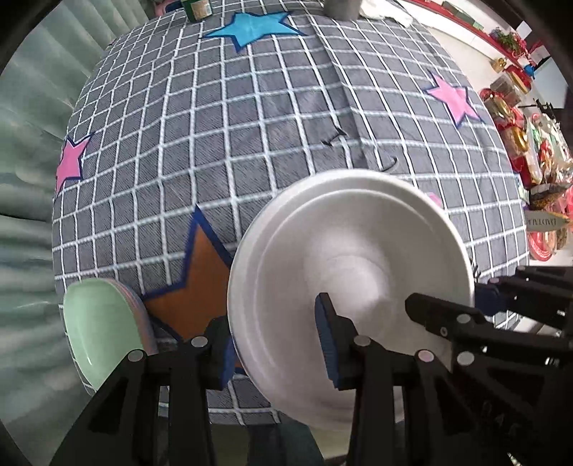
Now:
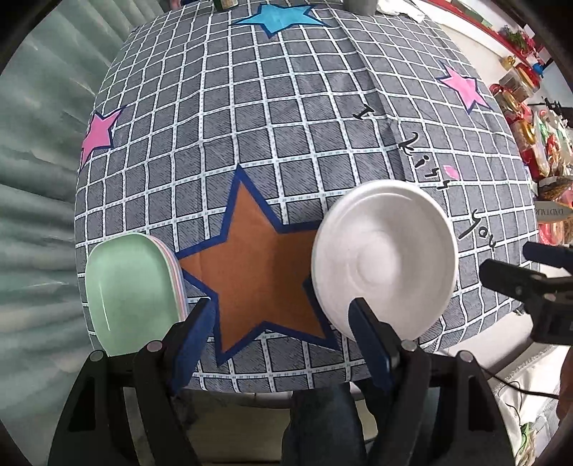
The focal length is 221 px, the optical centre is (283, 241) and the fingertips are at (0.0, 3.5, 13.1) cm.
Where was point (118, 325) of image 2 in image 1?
[97, 359]
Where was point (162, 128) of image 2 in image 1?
[126, 160]
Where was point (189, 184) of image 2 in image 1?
[150, 225]
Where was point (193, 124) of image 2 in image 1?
[153, 158]
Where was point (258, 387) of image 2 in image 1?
[227, 420]
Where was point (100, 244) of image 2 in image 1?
[74, 283]
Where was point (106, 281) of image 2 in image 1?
[83, 319]
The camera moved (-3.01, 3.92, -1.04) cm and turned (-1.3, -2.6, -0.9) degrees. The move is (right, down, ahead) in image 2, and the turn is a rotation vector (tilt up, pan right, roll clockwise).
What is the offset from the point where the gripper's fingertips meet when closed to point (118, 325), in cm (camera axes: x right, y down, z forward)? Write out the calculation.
Same point in image 1: (97, 359)
Lens distortion: too large to triangulate
Depth by eye ≈ 18.8 cm
Right of the camera ≈ -19.1 cm
Down from the camera ≈ 9.7 cm
From the fingertips = (right, down, depth) − fingertips = (-19.1, 9.7, 18.8) − (0.0, 3.5, 13.1) = (-19.1, 6.2, 5.7) cm
Between the fingers? no
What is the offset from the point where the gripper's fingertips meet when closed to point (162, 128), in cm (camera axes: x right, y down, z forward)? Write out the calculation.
Same point in image 1: (126, 160)
Lens distortion: too large to triangulate
Depth by eye ≈ 23.1 cm
Right of the camera ≈ -16.0 cm
Down from the camera ≈ -15.0 cm
From the fingertips = (right, down, depth) − fingertips = (-16.0, -15.0, 23.1) − (0.0, 3.5, 13.1) = (-16.0, -18.5, 10.0) cm
Between the fingers? no
